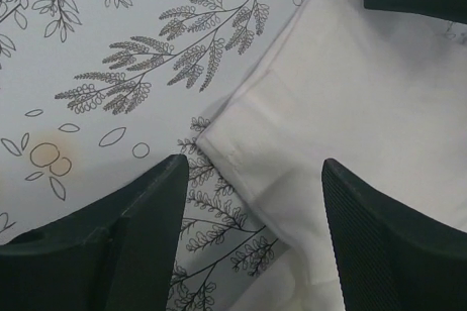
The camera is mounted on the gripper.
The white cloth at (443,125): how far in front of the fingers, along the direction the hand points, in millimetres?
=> 66 millimetres
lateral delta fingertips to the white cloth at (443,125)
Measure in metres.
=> 0.113 metres to the right
